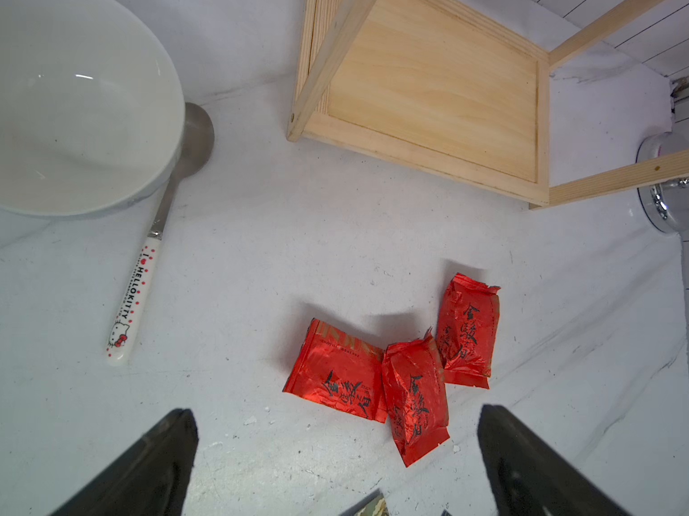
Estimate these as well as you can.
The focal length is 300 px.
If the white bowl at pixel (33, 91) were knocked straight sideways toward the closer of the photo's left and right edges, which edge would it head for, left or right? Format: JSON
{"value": "left"}
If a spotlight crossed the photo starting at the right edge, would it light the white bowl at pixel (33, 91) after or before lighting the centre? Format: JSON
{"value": "after"}
